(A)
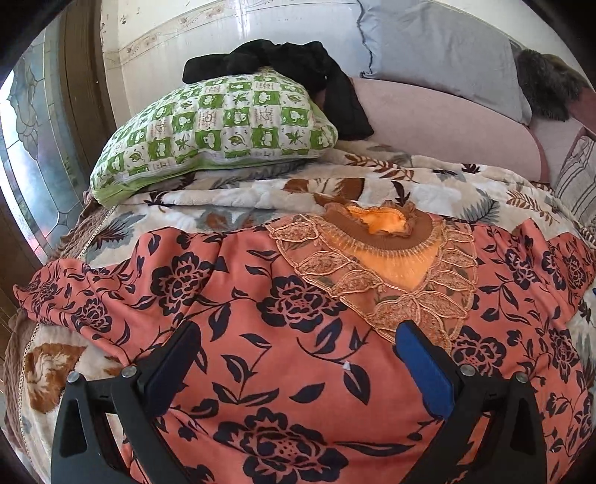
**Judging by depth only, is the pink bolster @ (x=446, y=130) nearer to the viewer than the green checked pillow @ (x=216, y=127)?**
No.

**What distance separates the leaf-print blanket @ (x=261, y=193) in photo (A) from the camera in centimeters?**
30.9 cm.

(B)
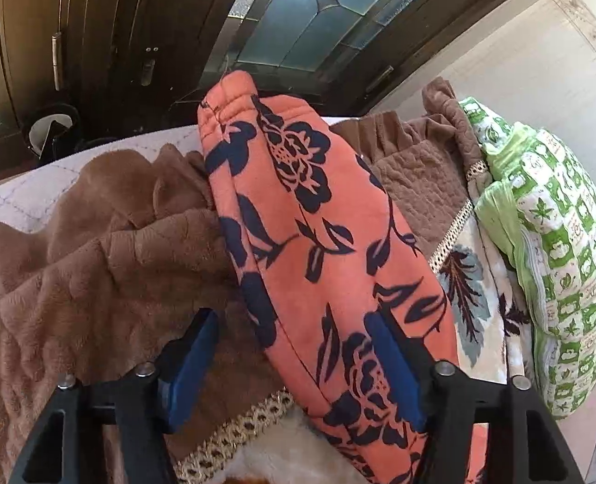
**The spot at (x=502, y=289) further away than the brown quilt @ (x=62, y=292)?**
Yes.

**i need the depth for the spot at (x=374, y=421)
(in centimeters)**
9.9 cm.

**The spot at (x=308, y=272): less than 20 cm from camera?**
Yes.

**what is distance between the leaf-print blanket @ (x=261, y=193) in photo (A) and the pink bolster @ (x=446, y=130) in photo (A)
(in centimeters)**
46.3 cm.

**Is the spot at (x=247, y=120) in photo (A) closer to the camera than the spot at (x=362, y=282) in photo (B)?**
No.

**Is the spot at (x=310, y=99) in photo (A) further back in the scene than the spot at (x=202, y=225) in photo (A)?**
Yes.

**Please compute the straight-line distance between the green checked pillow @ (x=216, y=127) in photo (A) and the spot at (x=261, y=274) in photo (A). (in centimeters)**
26.5 cm.

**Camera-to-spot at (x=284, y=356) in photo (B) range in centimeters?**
10.6 cm.

